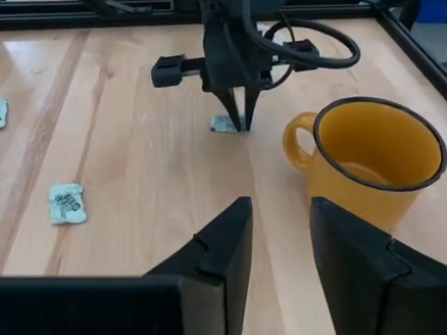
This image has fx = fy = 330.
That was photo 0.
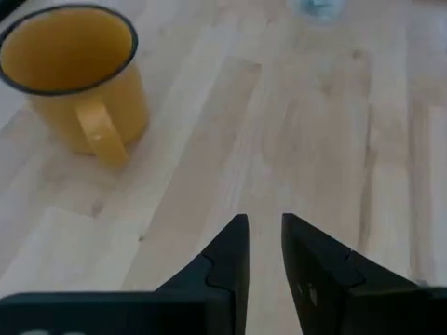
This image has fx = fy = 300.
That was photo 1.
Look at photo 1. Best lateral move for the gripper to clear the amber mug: right.
